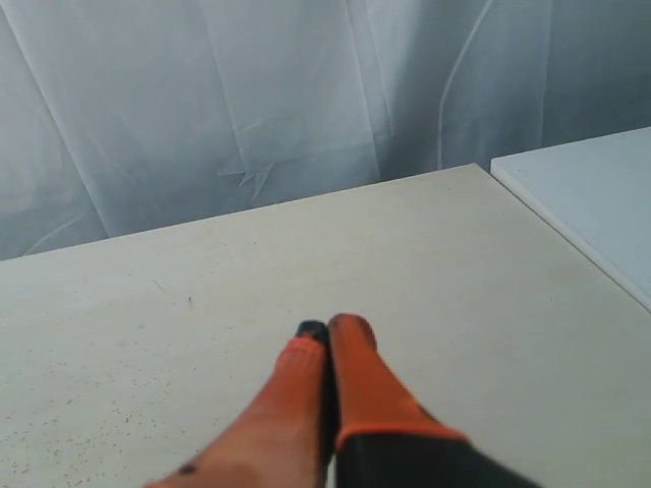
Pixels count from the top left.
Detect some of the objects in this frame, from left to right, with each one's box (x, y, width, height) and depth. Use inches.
1. white board: [0, 166, 651, 322]; 20.3 in
2. grey plastic sheet: [0, 0, 651, 259]; 29.9 in
3. white board: [491, 128, 160, 183]; 25.7 in

